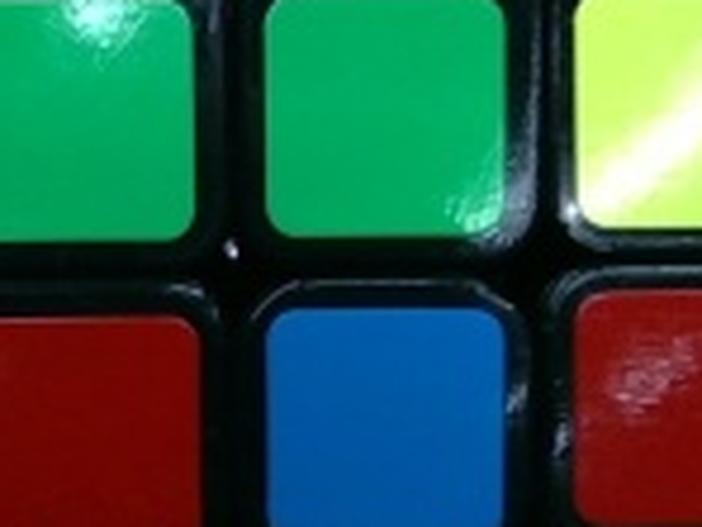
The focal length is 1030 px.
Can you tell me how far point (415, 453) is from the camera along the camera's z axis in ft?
0.232

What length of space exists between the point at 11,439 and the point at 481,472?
3.2 centimetres

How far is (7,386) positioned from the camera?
0.224 feet

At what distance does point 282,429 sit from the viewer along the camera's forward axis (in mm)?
70

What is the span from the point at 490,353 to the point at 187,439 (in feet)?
0.070

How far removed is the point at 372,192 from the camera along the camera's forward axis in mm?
71

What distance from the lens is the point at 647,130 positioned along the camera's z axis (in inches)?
2.88

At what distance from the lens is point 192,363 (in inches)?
2.73

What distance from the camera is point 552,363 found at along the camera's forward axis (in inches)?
2.81

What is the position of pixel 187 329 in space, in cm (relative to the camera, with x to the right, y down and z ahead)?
(-1.1, 0.5, 6.9)

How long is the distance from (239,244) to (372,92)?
0.014 m

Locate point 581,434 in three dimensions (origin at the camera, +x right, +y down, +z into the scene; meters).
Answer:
(0.015, 0.012, 0.072)

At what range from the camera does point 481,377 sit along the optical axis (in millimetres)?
71

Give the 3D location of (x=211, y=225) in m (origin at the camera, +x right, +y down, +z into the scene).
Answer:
(-0.010, -0.003, 0.070)

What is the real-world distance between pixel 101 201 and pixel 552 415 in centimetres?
3.4

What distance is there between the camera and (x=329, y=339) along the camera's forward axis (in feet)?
0.231
